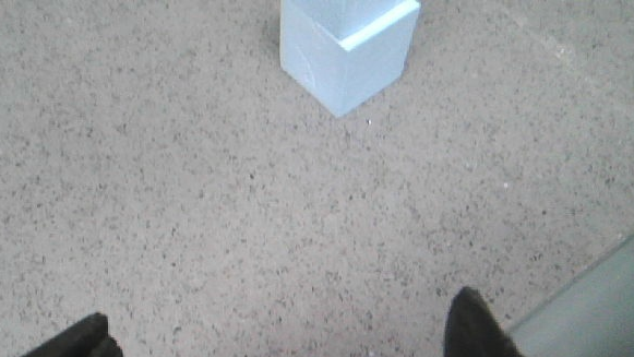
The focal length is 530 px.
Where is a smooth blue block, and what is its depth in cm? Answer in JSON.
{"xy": [344, 68], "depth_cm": 31.2}
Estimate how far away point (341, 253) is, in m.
0.307
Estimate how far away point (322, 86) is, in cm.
34.3
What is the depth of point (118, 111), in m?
0.351
